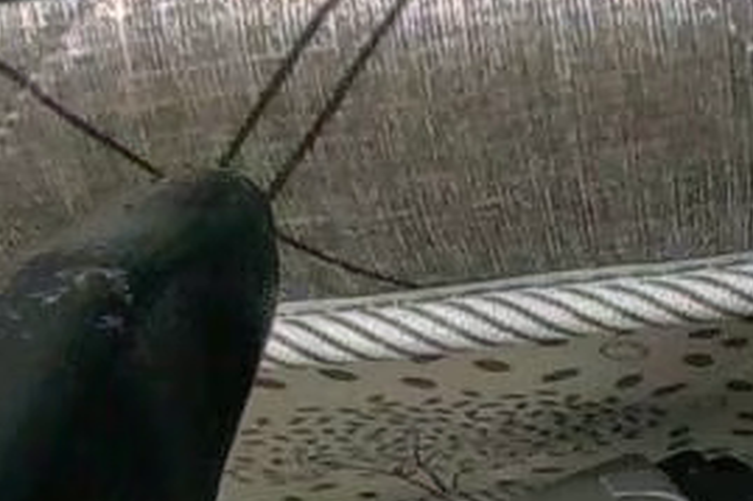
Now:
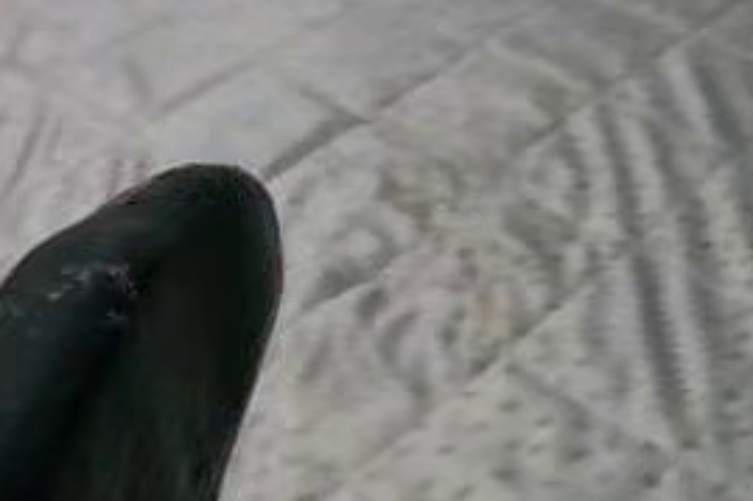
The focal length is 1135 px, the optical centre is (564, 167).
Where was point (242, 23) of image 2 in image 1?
out of view
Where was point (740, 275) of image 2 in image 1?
out of view
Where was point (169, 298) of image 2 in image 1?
on the gripper
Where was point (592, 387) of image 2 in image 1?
out of view
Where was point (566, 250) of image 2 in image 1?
out of view
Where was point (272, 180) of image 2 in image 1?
out of view
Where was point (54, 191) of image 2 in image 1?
out of view
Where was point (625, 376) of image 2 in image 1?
out of view
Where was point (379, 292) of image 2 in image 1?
out of view
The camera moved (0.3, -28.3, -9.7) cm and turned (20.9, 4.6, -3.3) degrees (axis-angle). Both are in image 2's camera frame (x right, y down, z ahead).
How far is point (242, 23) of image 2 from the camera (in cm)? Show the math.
Same point in image 1: out of view, so can't triangulate
Depth by eye ~ 73.9 cm
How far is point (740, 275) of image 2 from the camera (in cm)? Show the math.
Same point in image 1: out of view, so can't triangulate
Depth by eye ~ 55.4 cm
